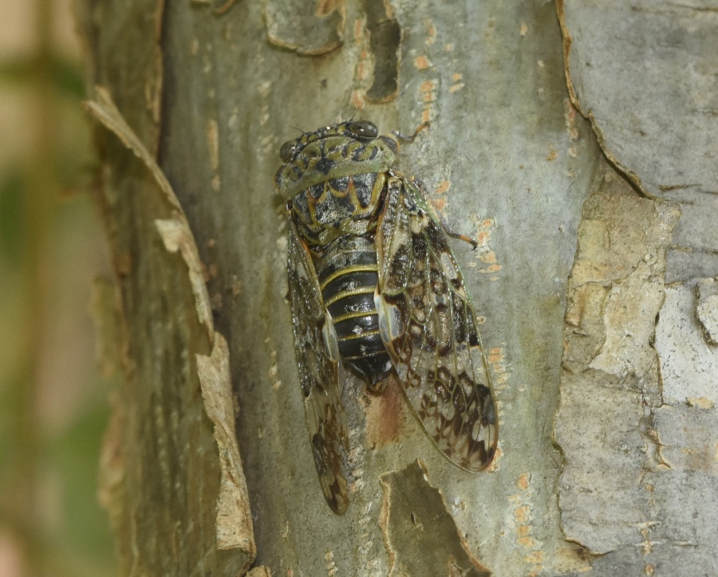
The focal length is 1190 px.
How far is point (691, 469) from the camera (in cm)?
9.6
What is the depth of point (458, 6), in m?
0.11
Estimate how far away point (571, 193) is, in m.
0.10
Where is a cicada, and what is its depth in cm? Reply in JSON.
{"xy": [380, 299], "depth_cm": 11.3}
